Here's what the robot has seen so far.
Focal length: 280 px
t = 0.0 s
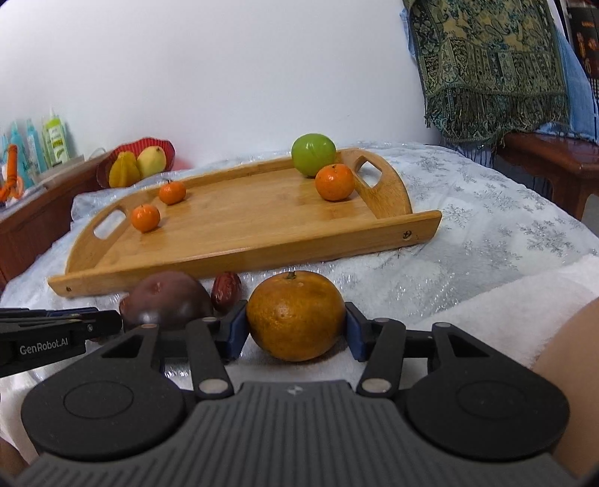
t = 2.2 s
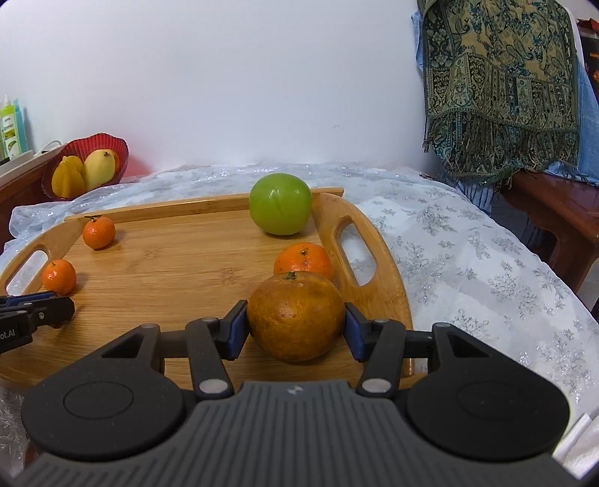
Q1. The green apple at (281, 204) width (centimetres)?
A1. approximately 5.8 centimeters

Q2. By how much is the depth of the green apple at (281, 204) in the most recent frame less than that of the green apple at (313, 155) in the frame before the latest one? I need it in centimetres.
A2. 9.9 centimeters

